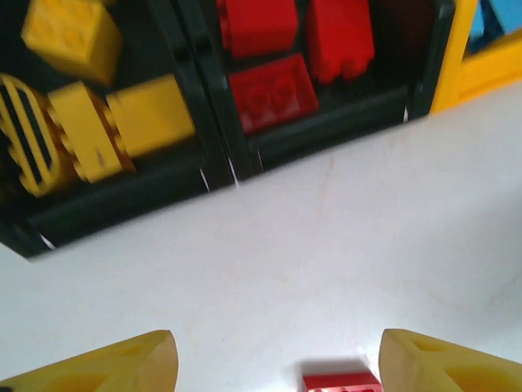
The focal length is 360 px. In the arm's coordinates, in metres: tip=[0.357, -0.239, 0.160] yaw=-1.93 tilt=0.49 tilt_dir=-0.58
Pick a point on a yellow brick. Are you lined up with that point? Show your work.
Yellow brick: at (74, 33)
Going straight down, the gripper lands at: (252, 276)
Gap right in the image: about -0.092 m
Gap up in the image: about 0.133 m
Image right, in the arm's axes = (cos(yaw), sin(yaw)) = (cos(-1.93), sin(-1.93)) = (-0.352, -0.936)
Image up, in the arm's axes = (-sin(yaw), cos(yaw)) = (0.936, -0.352)
Move = gap right * image right + gap up * image up = -0.092 * (-0.352, -0.936) + 0.133 * (0.936, -0.352) = (0.157, 0.039) m
New position = tip + move = (0.357, -0.239) + (0.157, 0.039) = (0.514, -0.200) m
Length of the move = sqrt(0.157^2 + 0.039^2) = 0.162 m
Lined up (within 0.02 m)? 0.162 >= 0.02, so no
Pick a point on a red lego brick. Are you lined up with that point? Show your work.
Red lego brick: at (338, 24)
Going straight down, the gripper lands at: (252, 276)
Gap right in the image: about 0.048 m
Gap up in the image: about 0.145 m
Image right, in the arm's axes = (cos(yaw), sin(yaw)) = (cos(-1.93), sin(-1.93)) = (-0.352, -0.936)
Image up, in the arm's axes = (-sin(yaw), cos(yaw)) = (0.936, -0.352)
Move = gap right * image right + gap up * image up = 0.048 * (-0.352, -0.936) + 0.145 * (0.936, -0.352) = (0.119, -0.096) m
New position = tip + move = (0.357, -0.239) + (0.119, -0.096) = (0.476, -0.335) m
Length of the move = sqrt(0.119^2 + (-0.096)^2) = 0.153 m
Lined up (within 0.02 m)? 0.153 >= 0.02, so no
